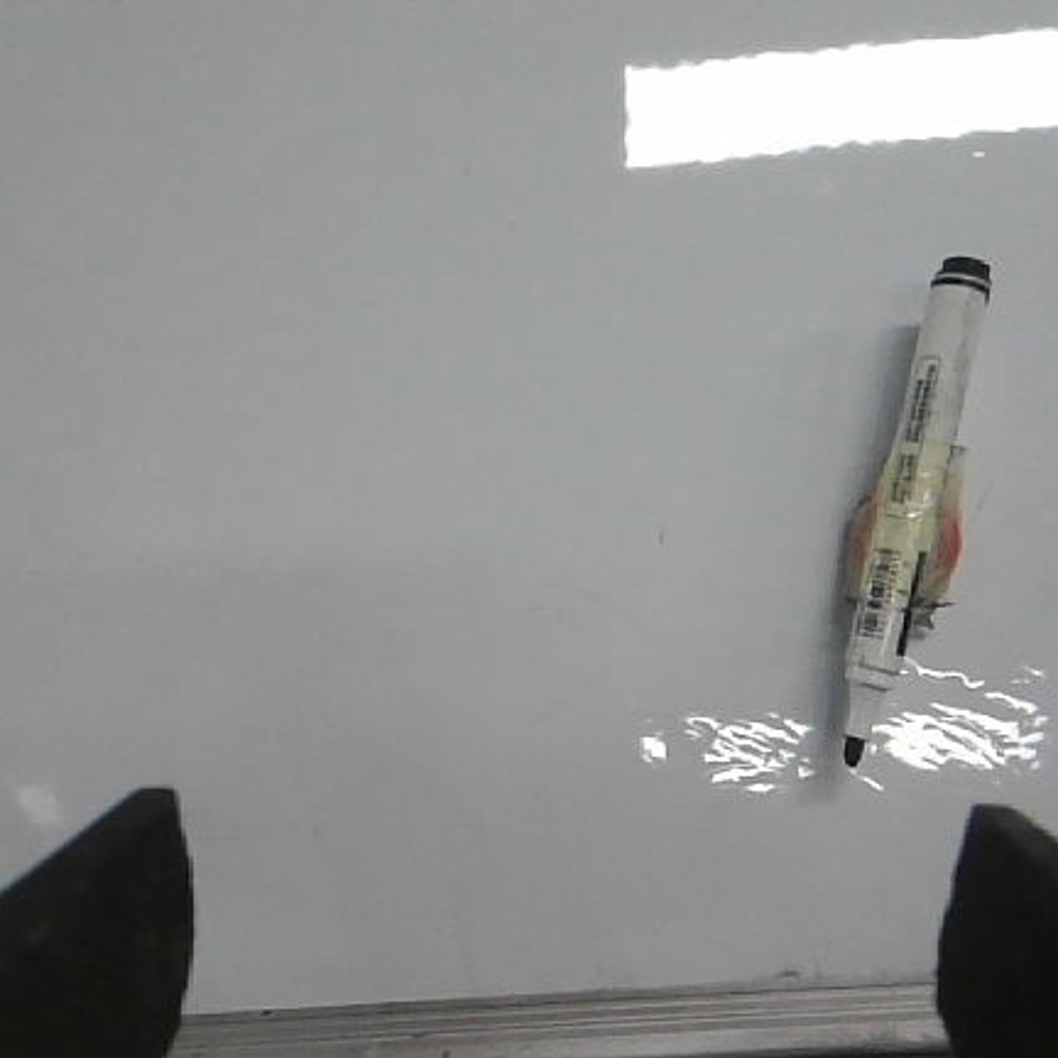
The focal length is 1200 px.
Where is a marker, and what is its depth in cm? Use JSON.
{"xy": [897, 601], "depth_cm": 31.1}
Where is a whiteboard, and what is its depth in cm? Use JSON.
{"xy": [336, 454], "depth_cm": 34.0}
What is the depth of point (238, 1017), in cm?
32.3
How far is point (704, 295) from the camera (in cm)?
34.5
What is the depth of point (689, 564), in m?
0.337
